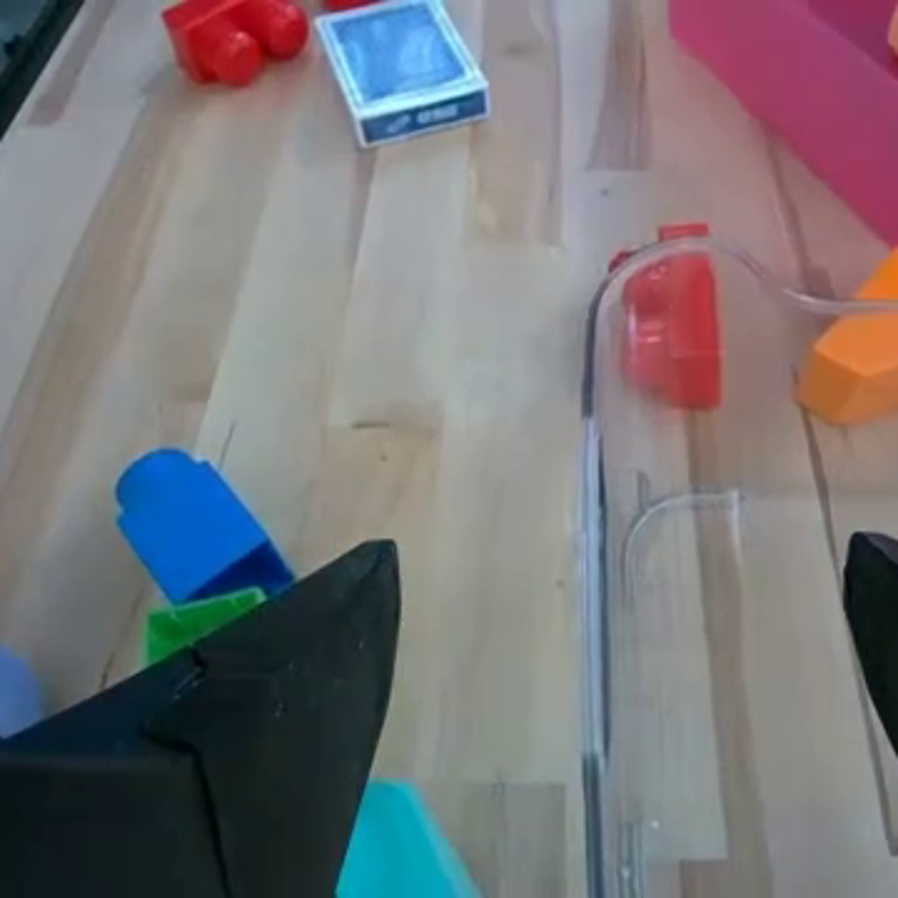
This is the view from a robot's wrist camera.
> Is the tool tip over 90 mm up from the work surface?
yes
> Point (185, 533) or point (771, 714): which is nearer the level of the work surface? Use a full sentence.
Of point (185, 533) and point (771, 714), point (771, 714) is lower.
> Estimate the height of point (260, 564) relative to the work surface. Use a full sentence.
Point (260, 564) is 21 mm above the work surface.
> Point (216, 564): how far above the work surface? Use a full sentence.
Relative to the work surface, the height of point (216, 564) is 31 mm.
